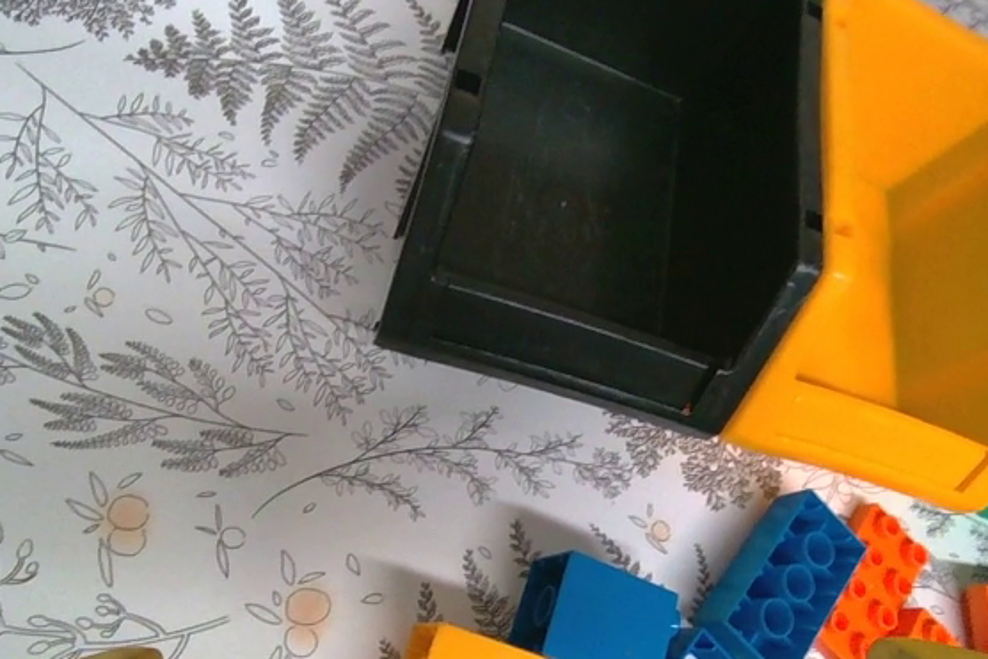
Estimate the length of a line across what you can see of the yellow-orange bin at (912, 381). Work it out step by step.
True size ~ 18.1 cm
Edges: (881, 483), (985, 40)
Apparent size = sqrt((985 - 881)**2 + (483 - 40)**2) = 455 px
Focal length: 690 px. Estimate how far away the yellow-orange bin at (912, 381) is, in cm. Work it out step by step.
Distance = focal length * true size / apparent size = 690 * 18.1 / 455 = 27.4 cm
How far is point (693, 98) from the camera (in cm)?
30.7
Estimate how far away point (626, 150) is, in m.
0.295
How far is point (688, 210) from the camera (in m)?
0.282
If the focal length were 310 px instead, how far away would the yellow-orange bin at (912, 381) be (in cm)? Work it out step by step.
Distance = focal length * true size / apparent size = 310 * 18.1 / 455 = 12.3 cm
